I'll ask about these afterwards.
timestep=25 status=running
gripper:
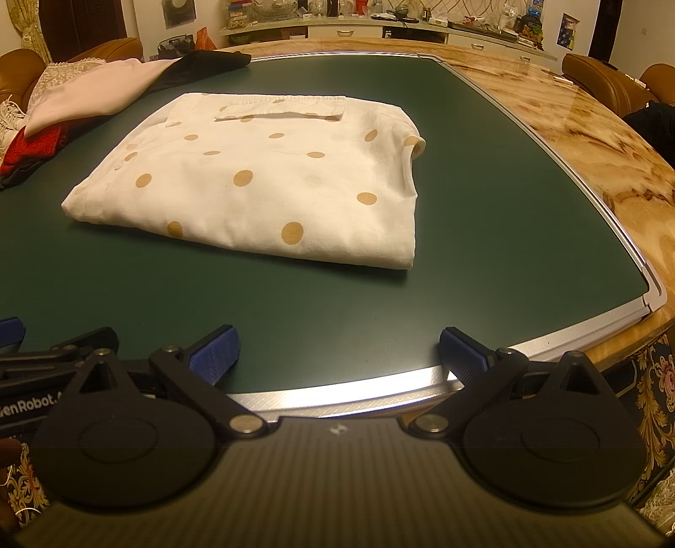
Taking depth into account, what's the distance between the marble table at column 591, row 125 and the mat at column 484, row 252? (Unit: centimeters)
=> 54.8 cm
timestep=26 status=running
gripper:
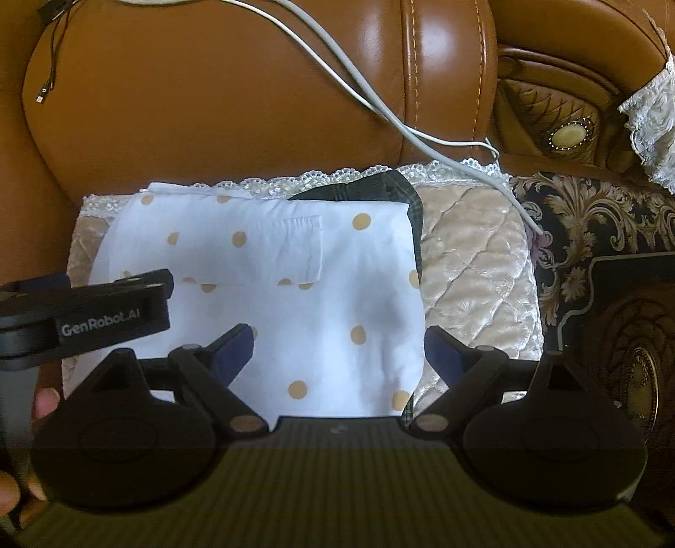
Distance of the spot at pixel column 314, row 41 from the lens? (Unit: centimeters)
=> 20.4 cm
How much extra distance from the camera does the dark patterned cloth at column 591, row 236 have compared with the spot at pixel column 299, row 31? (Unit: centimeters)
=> 43.1 cm
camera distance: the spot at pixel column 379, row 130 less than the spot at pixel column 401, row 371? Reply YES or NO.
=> NO
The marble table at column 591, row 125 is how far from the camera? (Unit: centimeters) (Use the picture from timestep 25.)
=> 43.6 cm
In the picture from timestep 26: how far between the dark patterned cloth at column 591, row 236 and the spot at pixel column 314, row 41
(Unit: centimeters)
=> 81.3 cm
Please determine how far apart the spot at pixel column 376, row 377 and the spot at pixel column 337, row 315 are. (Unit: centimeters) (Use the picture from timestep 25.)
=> 3.9 cm
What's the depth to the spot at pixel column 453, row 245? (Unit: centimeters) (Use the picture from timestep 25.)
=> 19.5 cm
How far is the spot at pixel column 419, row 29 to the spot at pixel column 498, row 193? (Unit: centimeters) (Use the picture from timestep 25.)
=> 235.4 cm
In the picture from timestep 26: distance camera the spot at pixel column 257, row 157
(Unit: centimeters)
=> 26.6 cm
